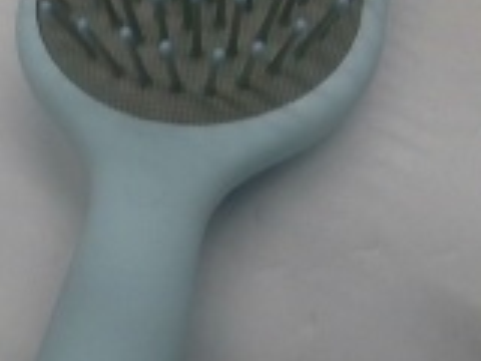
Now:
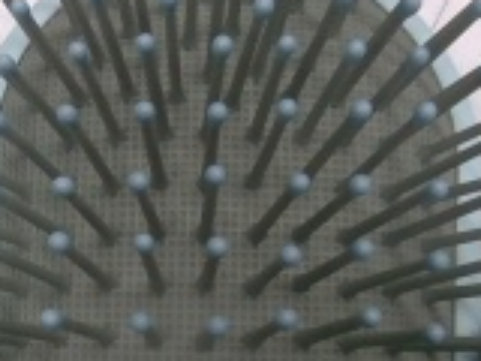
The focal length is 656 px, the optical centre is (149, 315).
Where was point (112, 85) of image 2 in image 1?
out of view
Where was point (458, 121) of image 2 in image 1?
out of view
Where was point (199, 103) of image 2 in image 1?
out of view
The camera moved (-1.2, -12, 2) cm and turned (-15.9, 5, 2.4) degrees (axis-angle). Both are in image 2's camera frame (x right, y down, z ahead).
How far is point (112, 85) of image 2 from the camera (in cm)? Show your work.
Match in image 1: out of view, so can't triangulate
Depth by eye ≈ 8.2 cm
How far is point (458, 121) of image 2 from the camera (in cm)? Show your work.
Match in image 1: out of view, so can't triangulate
Depth by eye ≈ 8.5 cm
